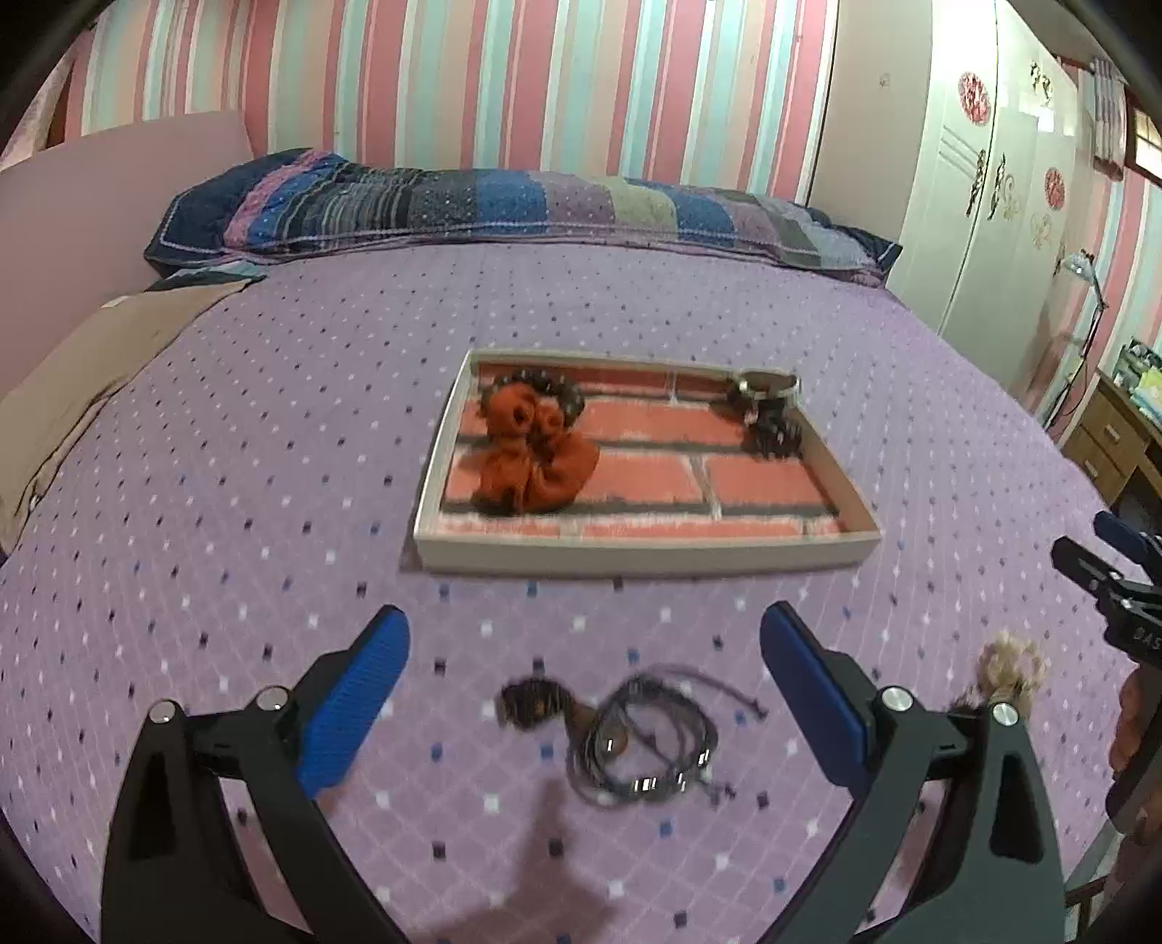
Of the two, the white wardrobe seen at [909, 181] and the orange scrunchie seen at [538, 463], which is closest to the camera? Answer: the orange scrunchie
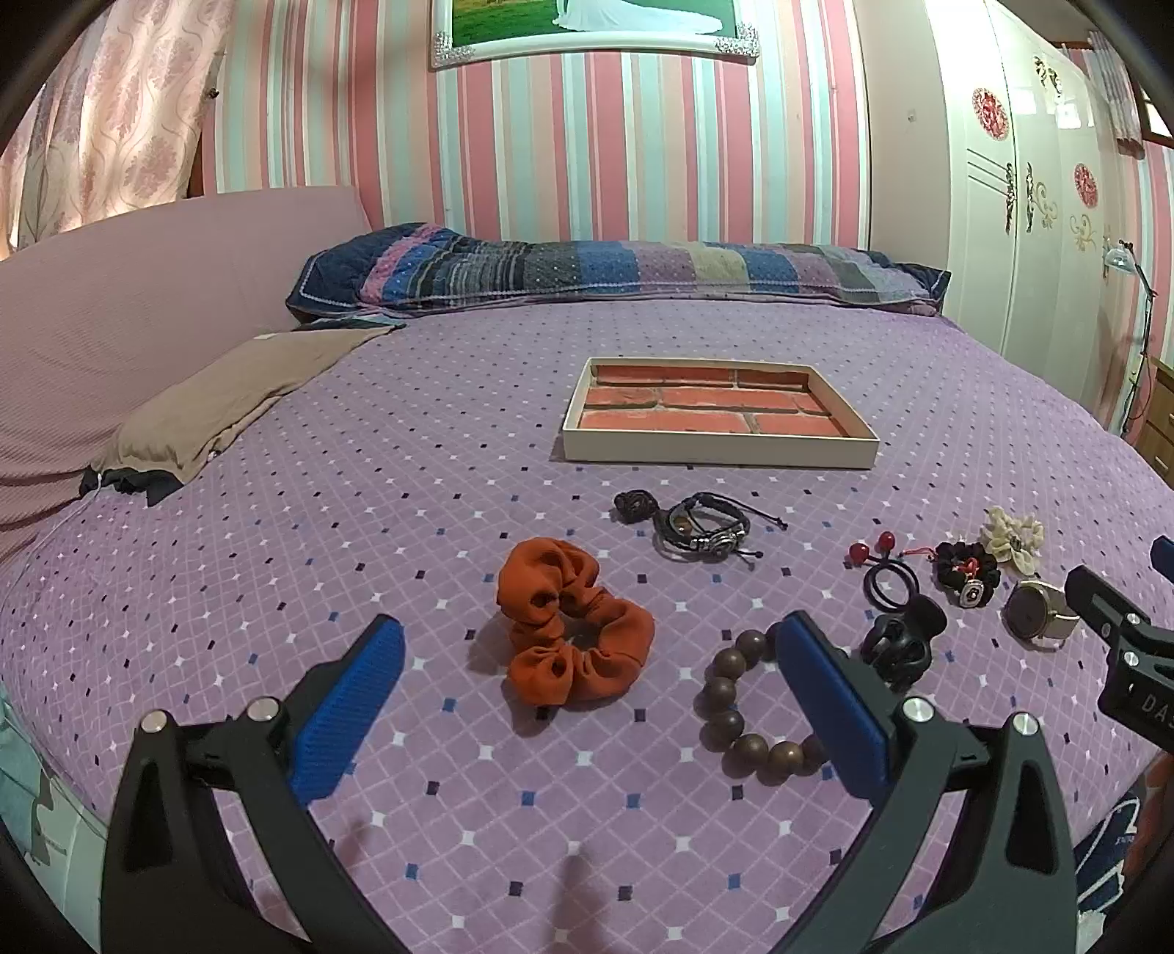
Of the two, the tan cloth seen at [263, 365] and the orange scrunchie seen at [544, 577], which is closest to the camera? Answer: the orange scrunchie
